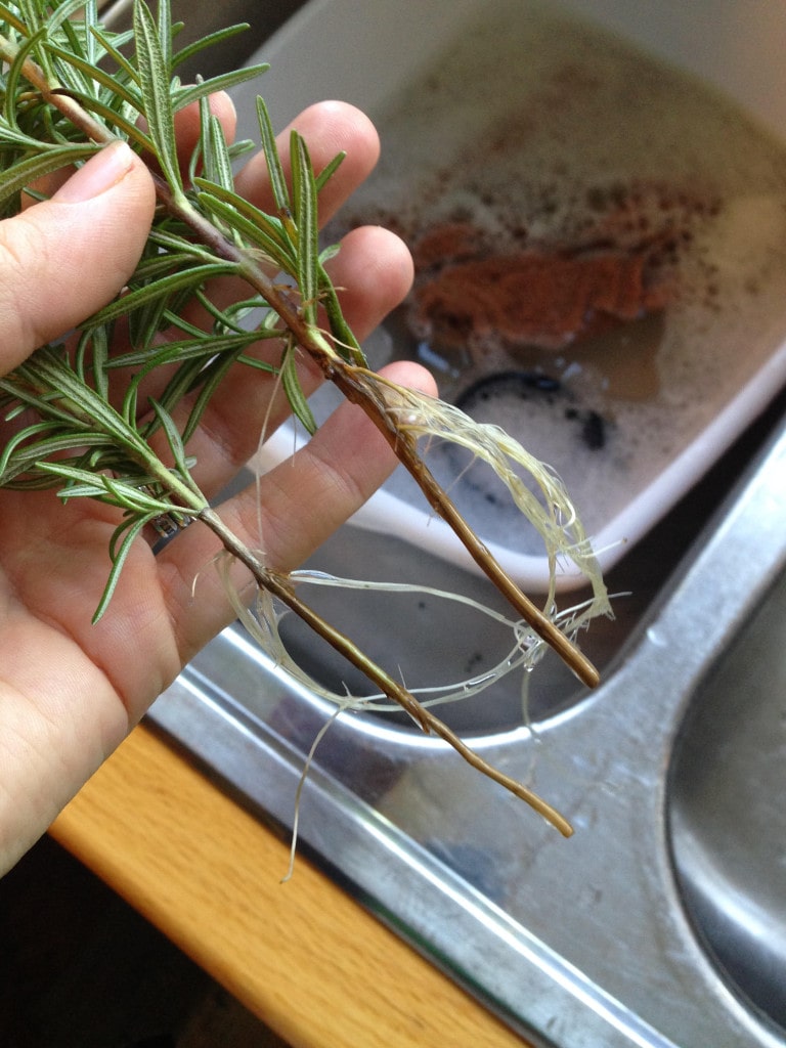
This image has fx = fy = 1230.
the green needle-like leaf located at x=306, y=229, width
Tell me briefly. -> 0.4 centimeters or so.
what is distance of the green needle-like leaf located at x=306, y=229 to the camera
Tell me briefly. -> It's 21.8 centimeters away.
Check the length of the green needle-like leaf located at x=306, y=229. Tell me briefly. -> Roughly 3.4 centimeters.
